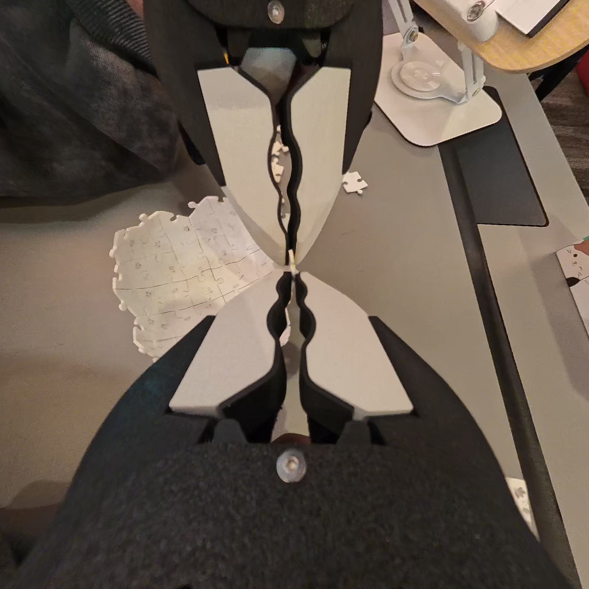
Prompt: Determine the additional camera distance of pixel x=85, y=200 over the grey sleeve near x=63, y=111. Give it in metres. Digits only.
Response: 0.063

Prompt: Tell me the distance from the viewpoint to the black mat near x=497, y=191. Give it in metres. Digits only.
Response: 0.314

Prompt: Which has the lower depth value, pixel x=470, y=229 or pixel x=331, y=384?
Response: pixel x=331, y=384

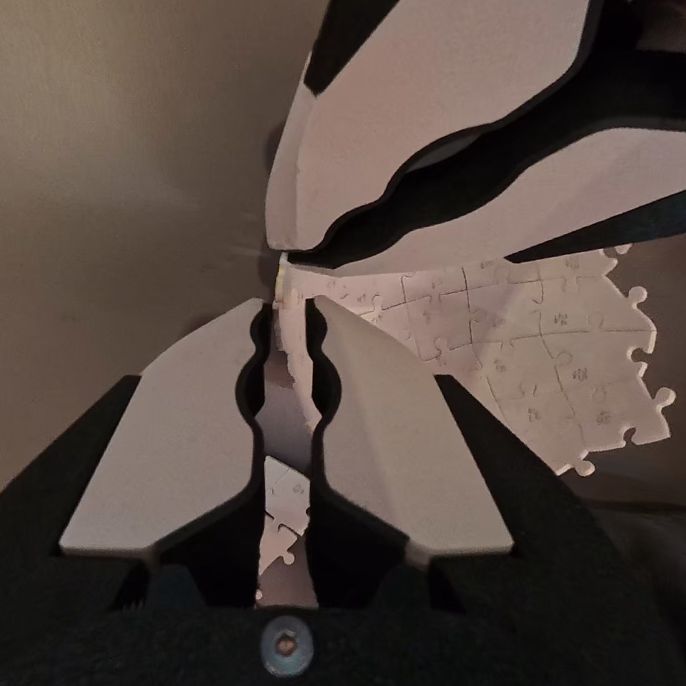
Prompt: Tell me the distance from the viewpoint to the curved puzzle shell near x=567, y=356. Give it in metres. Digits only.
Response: 0.190

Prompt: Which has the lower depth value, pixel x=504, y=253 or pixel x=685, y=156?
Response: pixel x=685, y=156

